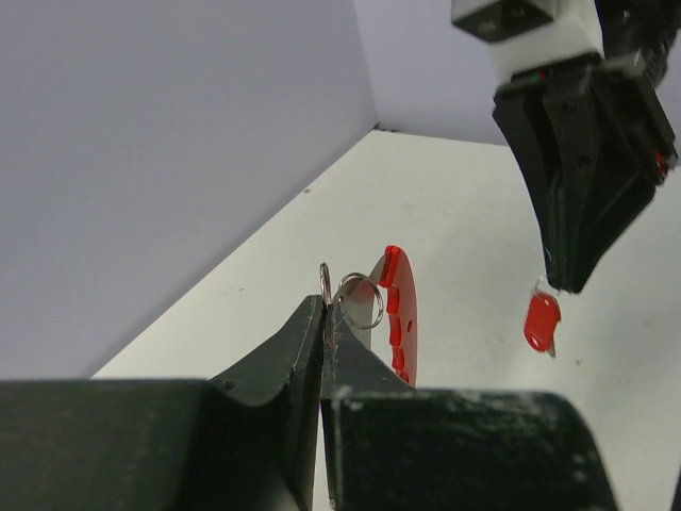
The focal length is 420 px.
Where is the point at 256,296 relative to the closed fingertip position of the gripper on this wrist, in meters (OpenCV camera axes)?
(-0.129, 0.043, 0.542)

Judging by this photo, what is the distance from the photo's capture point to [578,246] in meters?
0.241

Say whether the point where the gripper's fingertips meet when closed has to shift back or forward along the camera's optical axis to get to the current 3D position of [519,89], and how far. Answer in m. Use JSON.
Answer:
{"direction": "forward", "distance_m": 0.083}

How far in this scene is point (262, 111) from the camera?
77.1 centimetres

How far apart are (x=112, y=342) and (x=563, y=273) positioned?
664mm

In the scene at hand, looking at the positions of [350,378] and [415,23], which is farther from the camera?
[415,23]

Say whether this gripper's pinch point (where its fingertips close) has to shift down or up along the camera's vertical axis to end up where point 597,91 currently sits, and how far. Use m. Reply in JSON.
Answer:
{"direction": "up", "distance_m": 0.103}

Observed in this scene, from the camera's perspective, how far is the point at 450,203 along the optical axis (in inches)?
29.02

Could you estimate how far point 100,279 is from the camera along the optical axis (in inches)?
24.73

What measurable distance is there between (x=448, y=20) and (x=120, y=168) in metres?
0.642

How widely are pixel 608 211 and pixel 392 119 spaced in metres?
0.850

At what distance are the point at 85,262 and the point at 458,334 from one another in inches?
21.03

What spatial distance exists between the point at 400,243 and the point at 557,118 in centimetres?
47.7

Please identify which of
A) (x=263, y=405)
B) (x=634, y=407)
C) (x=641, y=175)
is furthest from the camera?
(x=634, y=407)

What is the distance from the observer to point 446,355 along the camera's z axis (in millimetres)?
524

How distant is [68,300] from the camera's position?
23.65 inches

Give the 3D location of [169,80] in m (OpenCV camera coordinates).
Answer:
(-0.253, -0.270, 0.623)

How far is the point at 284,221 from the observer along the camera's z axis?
0.827 meters

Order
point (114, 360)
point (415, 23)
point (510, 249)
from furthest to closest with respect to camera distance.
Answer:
point (415, 23) > point (114, 360) > point (510, 249)

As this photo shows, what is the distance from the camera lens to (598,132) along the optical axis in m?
0.218

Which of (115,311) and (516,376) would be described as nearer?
(516,376)

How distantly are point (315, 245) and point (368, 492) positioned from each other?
2.370 feet

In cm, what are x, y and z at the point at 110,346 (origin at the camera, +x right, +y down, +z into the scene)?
(-36.8, 13.9, 67.0)

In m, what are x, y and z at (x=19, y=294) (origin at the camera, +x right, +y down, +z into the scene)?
(-0.424, 0.045, 0.551)

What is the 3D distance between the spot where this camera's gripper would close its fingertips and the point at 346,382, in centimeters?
7.2

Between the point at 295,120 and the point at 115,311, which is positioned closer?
the point at 115,311

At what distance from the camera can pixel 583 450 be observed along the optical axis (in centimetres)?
3.2
